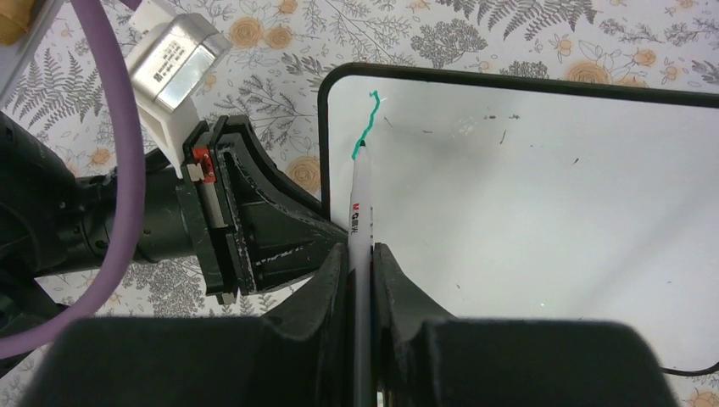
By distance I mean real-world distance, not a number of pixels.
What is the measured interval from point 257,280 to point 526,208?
169 millimetres

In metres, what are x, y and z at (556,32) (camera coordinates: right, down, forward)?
(0.193, -0.175, 0.363)

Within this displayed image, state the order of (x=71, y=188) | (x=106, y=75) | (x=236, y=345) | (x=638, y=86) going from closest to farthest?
(x=236, y=345) < (x=106, y=75) < (x=71, y=188) < (x=638, y=86)

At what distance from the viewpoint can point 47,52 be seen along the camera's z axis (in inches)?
17.14

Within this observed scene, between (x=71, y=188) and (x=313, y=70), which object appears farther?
(x=313, y=70)

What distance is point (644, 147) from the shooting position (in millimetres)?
184

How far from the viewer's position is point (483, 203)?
0.22m

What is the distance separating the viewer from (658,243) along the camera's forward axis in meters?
0.21

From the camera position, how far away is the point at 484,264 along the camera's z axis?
25.0cm

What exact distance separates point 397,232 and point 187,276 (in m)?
0.23

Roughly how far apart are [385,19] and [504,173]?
26.1 centimetres

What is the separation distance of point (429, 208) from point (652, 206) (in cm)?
12.3

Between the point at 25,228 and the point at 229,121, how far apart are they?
0.370ft

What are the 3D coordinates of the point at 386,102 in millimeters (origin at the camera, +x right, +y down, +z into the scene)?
(12, -57, 197)

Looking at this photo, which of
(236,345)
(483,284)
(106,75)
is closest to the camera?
(236,345)

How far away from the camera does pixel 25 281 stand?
0.658ft

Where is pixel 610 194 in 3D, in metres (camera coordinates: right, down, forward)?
(0.138, -0.007, 0.202)

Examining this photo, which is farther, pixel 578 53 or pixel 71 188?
pixel 578 53

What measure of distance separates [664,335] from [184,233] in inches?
12.88

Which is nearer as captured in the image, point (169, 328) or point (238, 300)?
point (169, 328)

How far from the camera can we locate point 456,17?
1.243ft

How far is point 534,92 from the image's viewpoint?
0.18 metres

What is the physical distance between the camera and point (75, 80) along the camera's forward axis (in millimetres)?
423
